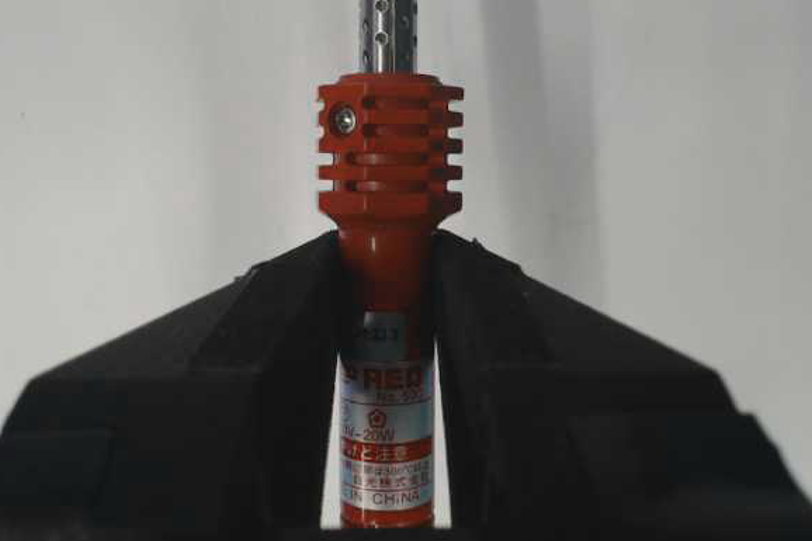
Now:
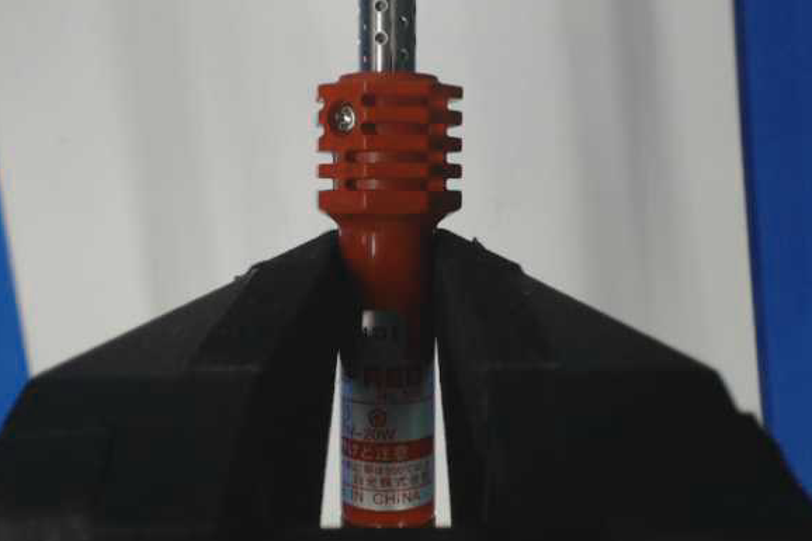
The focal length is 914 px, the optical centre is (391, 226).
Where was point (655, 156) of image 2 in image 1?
[748, 167]
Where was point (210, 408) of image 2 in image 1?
on the gripper
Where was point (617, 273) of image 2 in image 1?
[681, 305]
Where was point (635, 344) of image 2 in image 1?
on the gripper
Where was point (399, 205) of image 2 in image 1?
moved
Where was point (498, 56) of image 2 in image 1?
[561, 34]
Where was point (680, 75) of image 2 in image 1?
[797, 63]
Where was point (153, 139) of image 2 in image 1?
[99, 136]
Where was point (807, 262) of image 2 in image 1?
out of view
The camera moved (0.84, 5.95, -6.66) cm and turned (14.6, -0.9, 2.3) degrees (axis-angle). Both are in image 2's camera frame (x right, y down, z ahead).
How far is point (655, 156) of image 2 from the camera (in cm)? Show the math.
In image 1: (748, 167)
Lens distortion: small
With the camera's turn undone = (748, 167) rotated by (-14.6, 0.9, -2.3) degrees = (772, 387)
Shift in y = 387 - 156 = 231 px
Pixels from centre = 387 - 226 = 161 px
Depth = (focal length * move down - pixels from centre * move ahead) / shift = (914 * 5.95 - 161 * (-6.66)) / 231 = (5438.3 - (-1072.26)) / 231 = 6510.56 / 231 = 28.2 cm
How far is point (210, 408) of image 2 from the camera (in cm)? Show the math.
In image 1: it moves with the camera, so can't triangulate
Estimated depth ~ 7.5 cm
